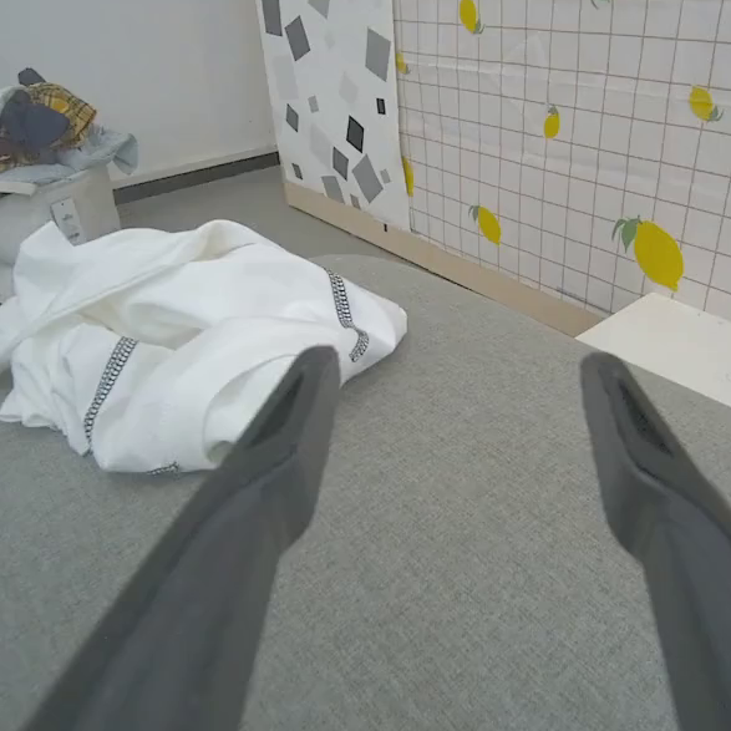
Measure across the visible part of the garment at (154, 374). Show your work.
True size: about 14.6 cm
Edge pixels: (106, 470), (233, 222)
Size in the image = sqrt((233 - 106)^2 + (470 - 222)^2) = 279 px
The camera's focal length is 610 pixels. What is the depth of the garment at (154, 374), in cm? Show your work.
Depth = focal length * true size / size in the image = 610 * 14.6 / 279 = 31.9 cm
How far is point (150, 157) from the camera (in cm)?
179.1
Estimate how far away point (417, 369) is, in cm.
37.7
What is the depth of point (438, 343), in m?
0.405
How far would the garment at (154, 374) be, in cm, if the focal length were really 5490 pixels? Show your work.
Depth = focal length * true size / size in the image = 5490 * 14.6 / 279 = 287.3 cm
